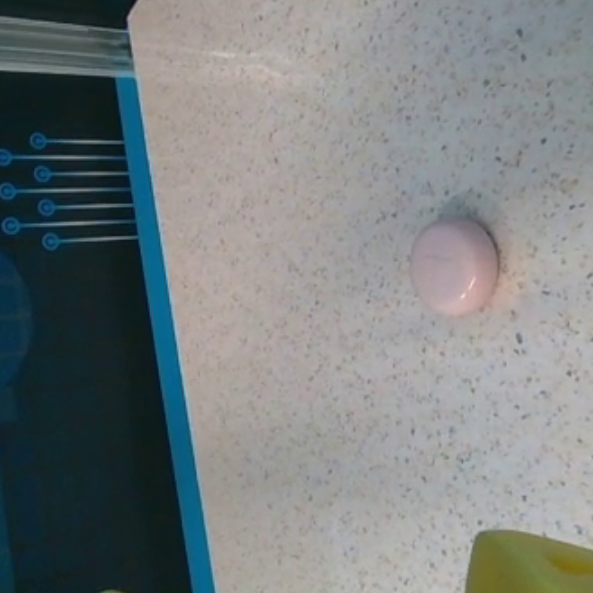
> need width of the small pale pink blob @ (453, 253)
about 4.3cm
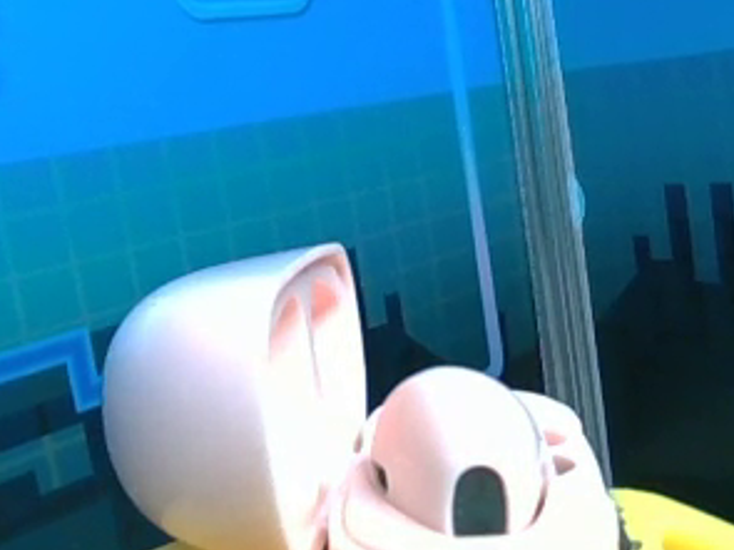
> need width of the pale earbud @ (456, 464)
about 1.3cm
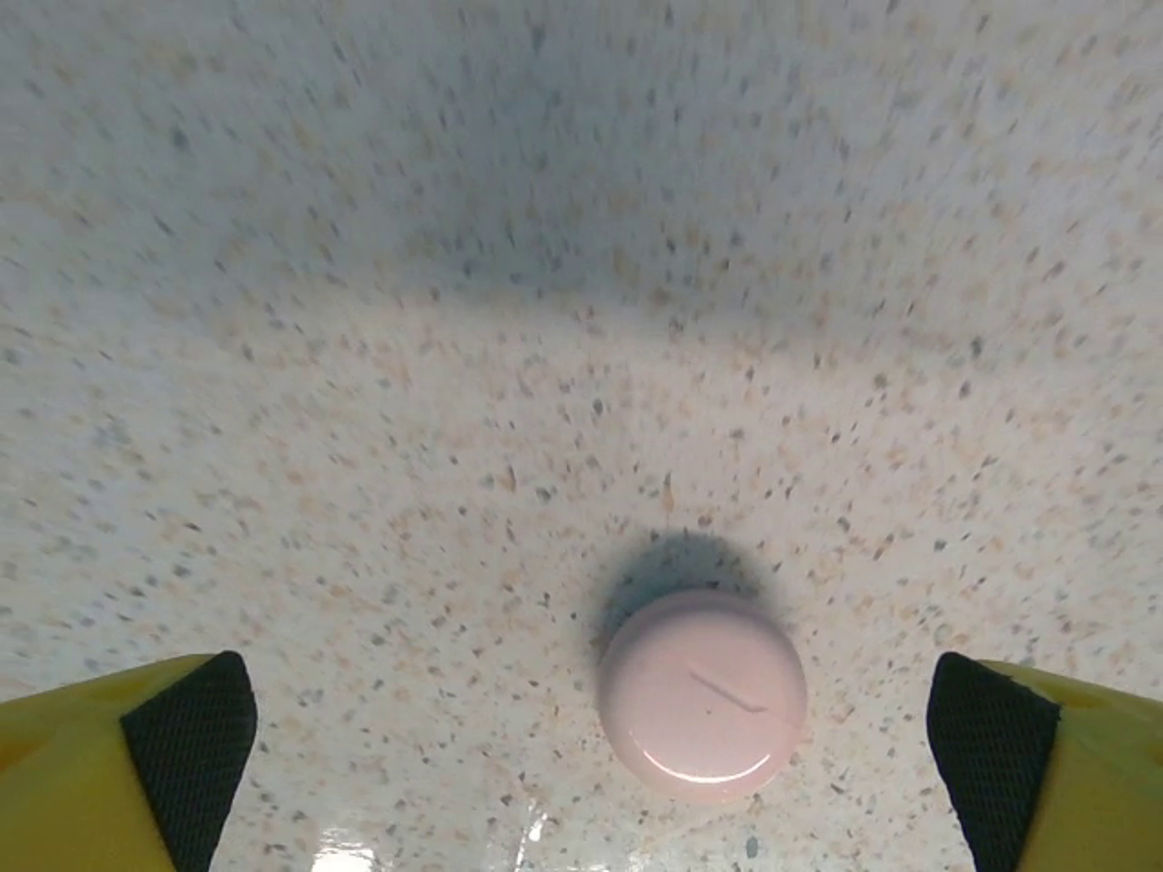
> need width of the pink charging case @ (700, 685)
about 4.9cm
